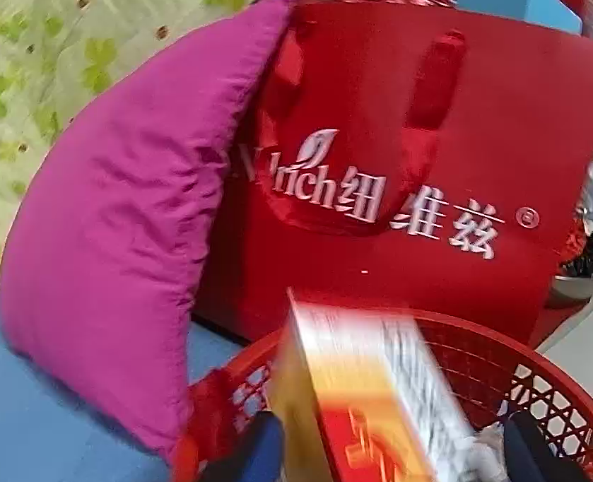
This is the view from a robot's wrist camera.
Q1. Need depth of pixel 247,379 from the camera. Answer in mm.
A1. 225 millimeters

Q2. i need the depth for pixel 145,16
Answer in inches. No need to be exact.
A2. 23 inches

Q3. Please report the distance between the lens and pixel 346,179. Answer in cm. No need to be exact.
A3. 33 centimeters

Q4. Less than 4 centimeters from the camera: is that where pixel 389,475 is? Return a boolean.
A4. false

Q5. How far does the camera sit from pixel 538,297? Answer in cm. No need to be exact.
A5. 27 centimeters

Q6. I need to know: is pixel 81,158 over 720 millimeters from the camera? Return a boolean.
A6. false

